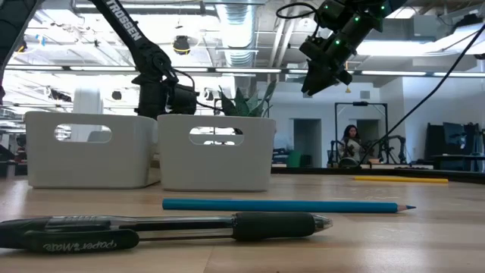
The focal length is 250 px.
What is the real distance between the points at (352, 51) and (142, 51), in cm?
47.0
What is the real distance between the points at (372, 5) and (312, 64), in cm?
16.2
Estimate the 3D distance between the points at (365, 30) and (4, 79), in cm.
68.0
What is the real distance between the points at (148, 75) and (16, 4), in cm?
24.4
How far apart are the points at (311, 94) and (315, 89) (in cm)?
1.6
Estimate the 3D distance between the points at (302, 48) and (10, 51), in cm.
54.2
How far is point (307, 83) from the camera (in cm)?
59.8
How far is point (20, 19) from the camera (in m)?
0.42
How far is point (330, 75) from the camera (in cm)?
61.9
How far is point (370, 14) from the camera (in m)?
0.56
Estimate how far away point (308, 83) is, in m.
0.60
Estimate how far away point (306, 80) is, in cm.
59.9
